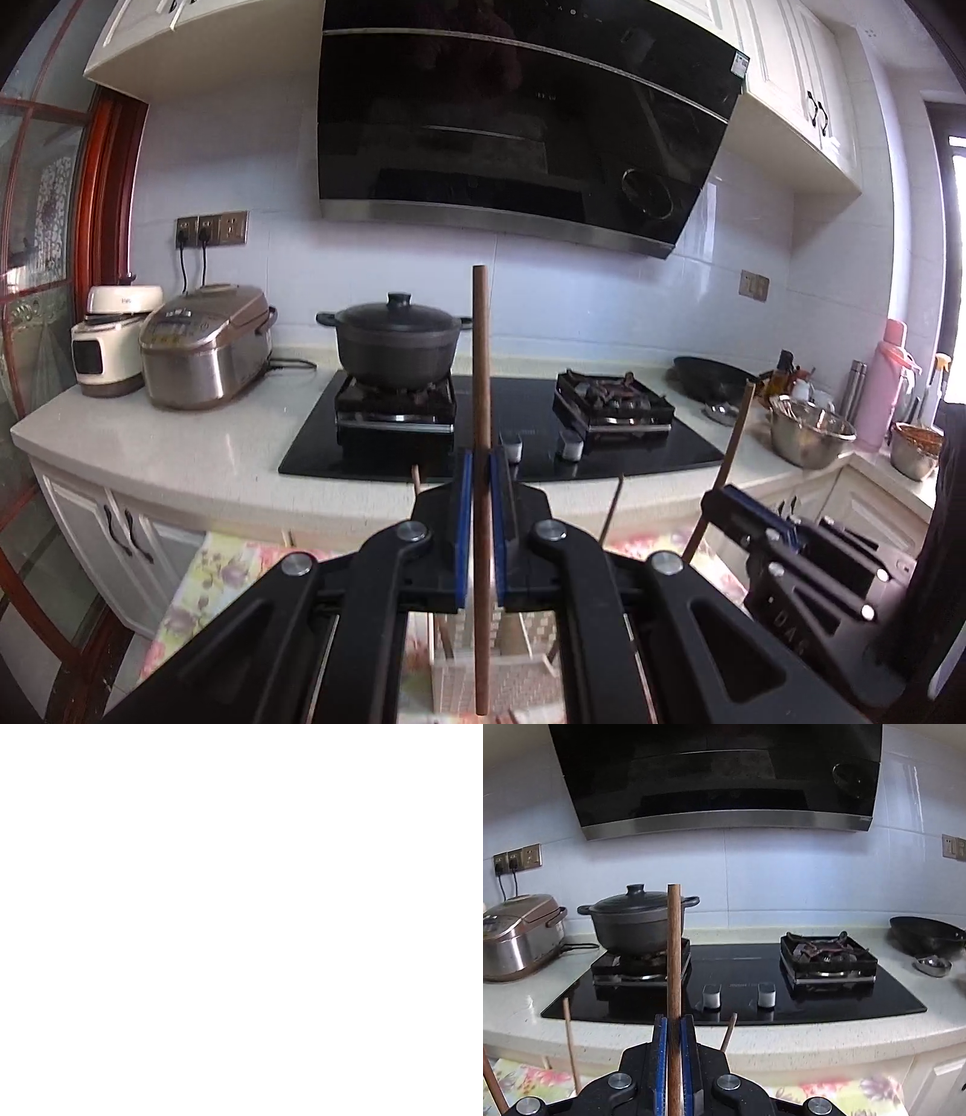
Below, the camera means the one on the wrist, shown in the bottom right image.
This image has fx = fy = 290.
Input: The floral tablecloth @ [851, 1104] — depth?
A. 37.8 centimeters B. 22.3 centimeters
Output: A
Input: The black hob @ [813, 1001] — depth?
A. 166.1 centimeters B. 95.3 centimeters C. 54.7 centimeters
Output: C
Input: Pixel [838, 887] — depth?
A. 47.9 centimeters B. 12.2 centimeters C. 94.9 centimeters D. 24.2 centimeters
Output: C
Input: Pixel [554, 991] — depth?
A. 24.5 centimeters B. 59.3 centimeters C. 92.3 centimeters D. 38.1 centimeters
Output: B
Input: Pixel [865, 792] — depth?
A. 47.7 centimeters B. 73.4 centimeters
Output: B
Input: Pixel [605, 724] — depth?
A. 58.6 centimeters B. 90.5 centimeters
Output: A
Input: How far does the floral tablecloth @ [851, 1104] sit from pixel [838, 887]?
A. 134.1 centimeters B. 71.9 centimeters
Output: B
